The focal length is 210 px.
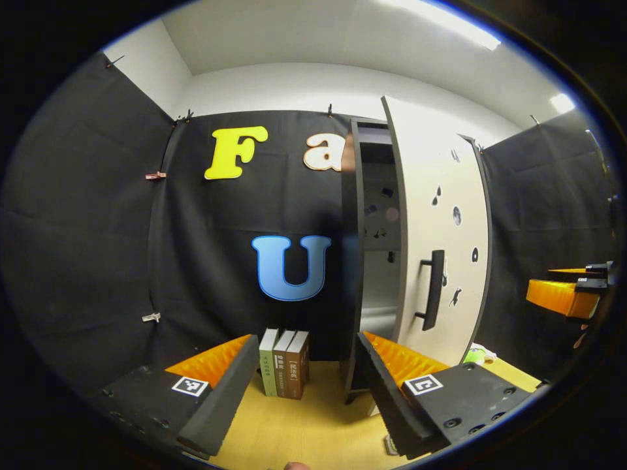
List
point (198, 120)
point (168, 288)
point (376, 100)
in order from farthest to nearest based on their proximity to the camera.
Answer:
point (376, 100)
point (198, 120)
point (168, 288)

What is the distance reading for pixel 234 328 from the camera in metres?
0.777

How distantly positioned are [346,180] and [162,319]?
38.71 inches

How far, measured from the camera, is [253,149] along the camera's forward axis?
863 mm

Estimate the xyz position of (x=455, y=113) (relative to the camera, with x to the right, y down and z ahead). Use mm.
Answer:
(962, -921, 917)

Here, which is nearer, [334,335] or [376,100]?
[334,335]

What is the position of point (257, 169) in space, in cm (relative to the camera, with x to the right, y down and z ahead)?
(-24.8, -33.2, 86.1)

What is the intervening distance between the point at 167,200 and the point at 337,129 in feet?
2.933

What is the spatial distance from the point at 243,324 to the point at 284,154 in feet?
2.878

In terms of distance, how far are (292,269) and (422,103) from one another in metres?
1.372

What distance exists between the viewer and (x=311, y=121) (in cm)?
91.1

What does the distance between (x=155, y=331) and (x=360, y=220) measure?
96.6cm

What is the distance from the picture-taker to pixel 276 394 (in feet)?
1.547

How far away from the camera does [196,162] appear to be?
80.7cm

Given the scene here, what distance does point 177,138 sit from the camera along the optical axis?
79.2cm

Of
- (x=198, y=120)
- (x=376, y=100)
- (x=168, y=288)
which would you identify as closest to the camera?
(x=168, y=288)

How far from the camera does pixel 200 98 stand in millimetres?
868

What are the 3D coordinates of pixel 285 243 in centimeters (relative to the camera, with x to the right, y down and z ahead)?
(-11.6, 4.1, 84.9)

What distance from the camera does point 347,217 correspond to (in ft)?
2.038

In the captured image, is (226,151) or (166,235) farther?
(226,151)

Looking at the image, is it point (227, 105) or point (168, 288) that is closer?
point (168, 288)

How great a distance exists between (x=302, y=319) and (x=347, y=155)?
738 millimetres

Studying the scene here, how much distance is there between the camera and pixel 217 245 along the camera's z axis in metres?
0.803
